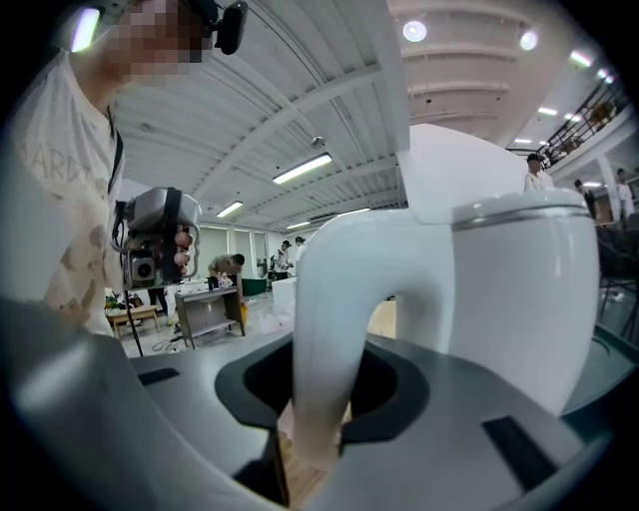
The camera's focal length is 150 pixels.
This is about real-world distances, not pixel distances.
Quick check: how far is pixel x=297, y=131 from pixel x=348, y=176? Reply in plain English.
That's roughly 1.55 m.
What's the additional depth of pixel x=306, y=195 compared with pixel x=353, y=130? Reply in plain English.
1.84 m.
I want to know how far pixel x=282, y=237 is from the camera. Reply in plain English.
Roughly 5.88 m.
